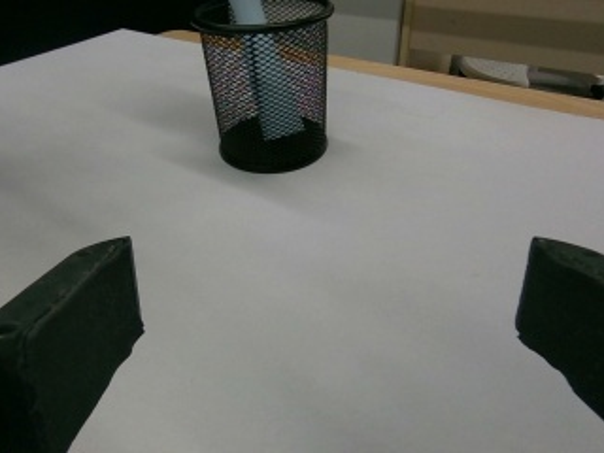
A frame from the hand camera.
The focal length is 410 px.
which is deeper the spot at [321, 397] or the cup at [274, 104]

cup at [274, 104]

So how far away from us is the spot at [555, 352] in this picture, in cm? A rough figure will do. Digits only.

8

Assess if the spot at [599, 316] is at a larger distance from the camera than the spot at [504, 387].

no

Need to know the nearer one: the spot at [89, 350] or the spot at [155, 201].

spot at [89, 350]

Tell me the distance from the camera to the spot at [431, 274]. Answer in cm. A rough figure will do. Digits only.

21

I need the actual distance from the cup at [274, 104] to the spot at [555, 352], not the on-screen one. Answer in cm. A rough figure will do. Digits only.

21

